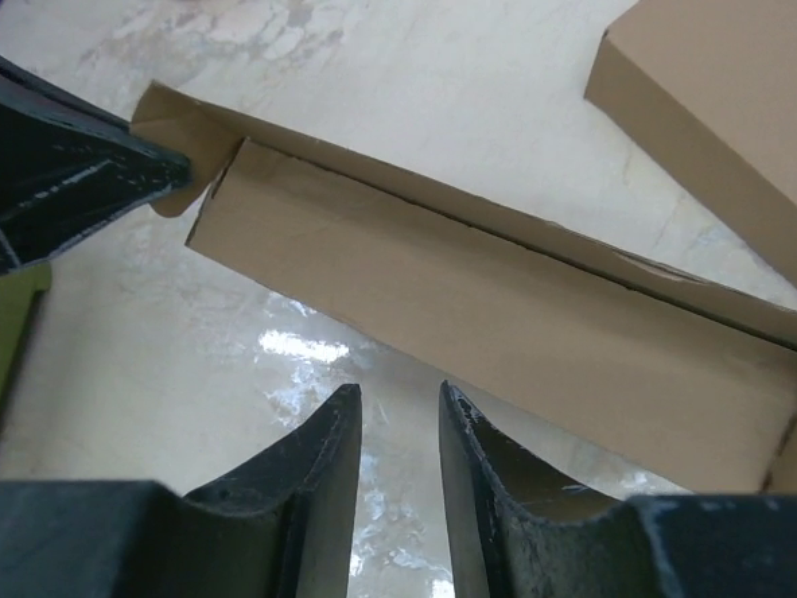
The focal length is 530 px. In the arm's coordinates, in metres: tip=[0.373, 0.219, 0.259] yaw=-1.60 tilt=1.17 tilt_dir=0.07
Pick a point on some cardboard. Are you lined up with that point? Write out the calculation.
Cardboard: at (671, 369)
Spot straight below the gripper: (479, 448)
Offset right in the picture ≈ 0.088 m
Offset up in the picture ≈ 0.016 m
Picture right, in the arm's axes = (cos(yaw), sin(yaw)) = (cos(-1.60), sin(-1.60)) = (-0.029, -1.000)
Picture up, in the arm's axes = (-sin(yaw), cos(yaw)) = (1.000, -0.029)
Move = offset right × picture right + offset up × picture up = 0.088 × (-0.029, -1.000) + 0.016 × (1.000, -0.029) = (0.013, -0.088) m
Target = tip + move = (0.373, 0.219) + (0.013, -0.088) = (0.386, 0.131) m
Length of the move = √(0.013² + (-0.088)²) = 0.089 m
Lined up (within 0.02 m)? 0.089 ≥ 0.02, so no
